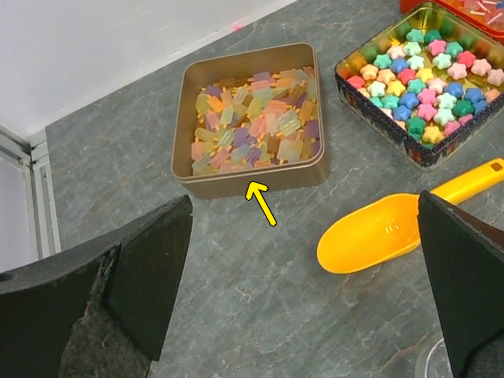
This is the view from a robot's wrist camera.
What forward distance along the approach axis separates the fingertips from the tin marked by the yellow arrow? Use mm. 191
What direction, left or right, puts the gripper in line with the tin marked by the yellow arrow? left
